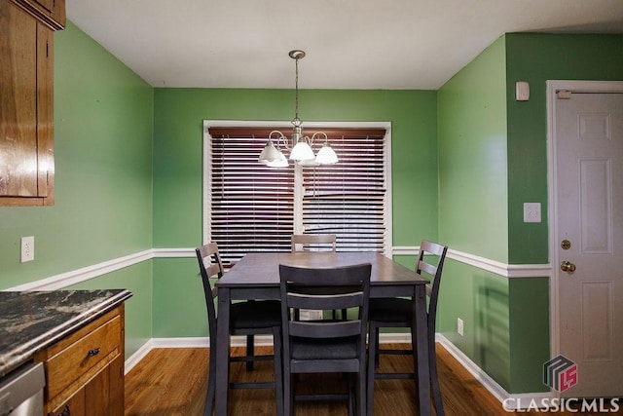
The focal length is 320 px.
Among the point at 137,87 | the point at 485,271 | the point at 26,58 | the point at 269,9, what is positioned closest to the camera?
the point at 26,58

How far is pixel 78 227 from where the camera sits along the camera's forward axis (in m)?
2.07

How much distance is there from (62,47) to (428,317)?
9.09 ft

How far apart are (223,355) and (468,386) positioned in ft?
5.91

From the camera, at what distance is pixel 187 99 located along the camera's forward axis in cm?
307

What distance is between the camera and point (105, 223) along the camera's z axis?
2.35m

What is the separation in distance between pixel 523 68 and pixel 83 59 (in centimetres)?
292

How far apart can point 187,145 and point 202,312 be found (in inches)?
62.5

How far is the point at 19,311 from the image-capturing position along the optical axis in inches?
45.2

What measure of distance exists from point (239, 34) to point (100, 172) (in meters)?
1.38

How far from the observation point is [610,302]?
6.98 ft

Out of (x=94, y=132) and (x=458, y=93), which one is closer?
(x=94, y=132)

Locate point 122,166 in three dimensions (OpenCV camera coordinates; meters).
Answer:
(-1.51, -0.33, 2.56)

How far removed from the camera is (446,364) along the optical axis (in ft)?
8.74

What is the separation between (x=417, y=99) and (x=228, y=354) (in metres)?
2.78

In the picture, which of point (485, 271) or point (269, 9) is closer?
point (269, 9)

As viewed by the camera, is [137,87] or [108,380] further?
[137,87]

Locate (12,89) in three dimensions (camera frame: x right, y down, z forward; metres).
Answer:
(-1.09, -0.43, 1.17)

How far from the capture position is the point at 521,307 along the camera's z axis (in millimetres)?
2131

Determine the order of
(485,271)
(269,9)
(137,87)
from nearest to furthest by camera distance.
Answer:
(269,9) → (485,271) → (137,87)

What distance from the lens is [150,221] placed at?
3.01 meters

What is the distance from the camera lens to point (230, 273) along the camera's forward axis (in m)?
1.97

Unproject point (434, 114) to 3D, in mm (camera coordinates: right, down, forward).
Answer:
(1220, -926, 3186)
